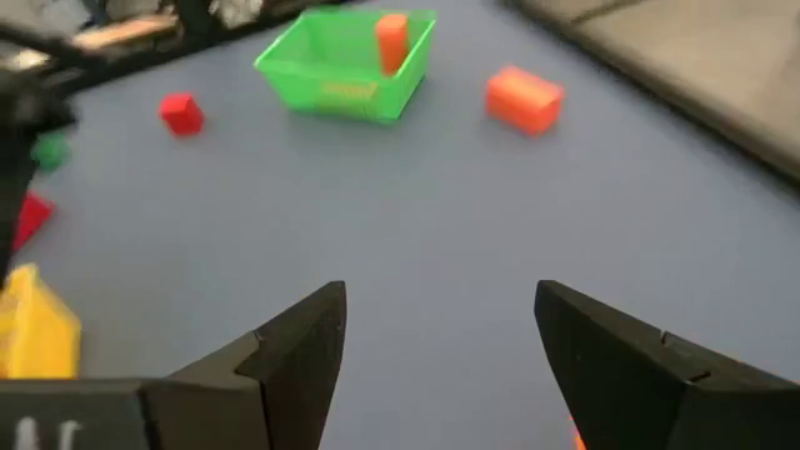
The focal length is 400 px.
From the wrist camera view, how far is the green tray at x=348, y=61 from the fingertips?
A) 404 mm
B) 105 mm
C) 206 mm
A
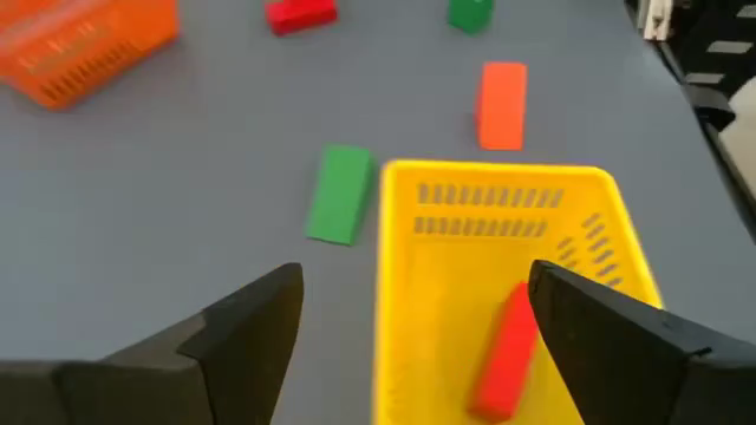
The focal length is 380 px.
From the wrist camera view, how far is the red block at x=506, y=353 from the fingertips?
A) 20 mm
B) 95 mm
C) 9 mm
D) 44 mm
B
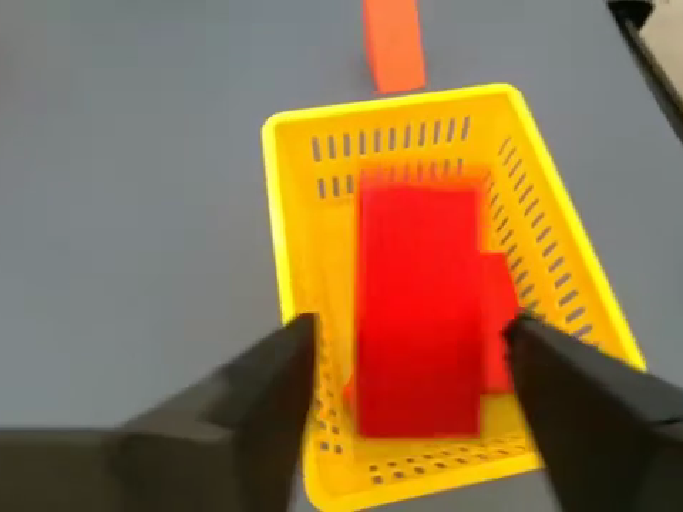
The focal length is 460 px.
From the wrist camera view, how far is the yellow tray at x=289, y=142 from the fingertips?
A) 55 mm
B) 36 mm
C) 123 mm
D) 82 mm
C
